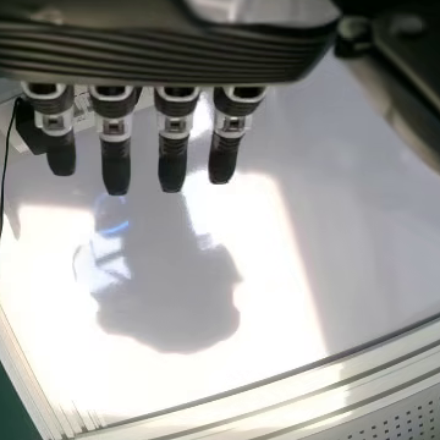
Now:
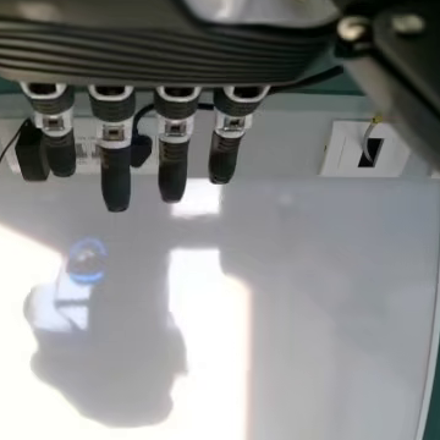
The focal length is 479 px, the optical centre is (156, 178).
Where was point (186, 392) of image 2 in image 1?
[248, 299]
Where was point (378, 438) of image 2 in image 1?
[435, 281]
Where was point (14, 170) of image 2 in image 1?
[21, 150]
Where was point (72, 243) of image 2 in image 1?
[93, 201]
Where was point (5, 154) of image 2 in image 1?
[9, 140]
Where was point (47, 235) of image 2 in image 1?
[72, 199]
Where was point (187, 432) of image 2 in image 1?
[262, 332]
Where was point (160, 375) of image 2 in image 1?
[221, 289]
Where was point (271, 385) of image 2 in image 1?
[323, 263]
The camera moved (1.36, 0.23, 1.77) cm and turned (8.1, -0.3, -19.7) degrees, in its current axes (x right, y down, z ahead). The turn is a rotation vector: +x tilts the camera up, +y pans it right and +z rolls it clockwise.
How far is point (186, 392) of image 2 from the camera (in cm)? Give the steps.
Same point in image 1: (248, 299)
Lens distortion: too large to triangulate
Depth ≈ 57.2 cm
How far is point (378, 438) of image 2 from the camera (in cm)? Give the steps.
Same point in image 1: (435, 281)
Lens distortion: too large to triangulate
Depth ≈ 56.6 cm
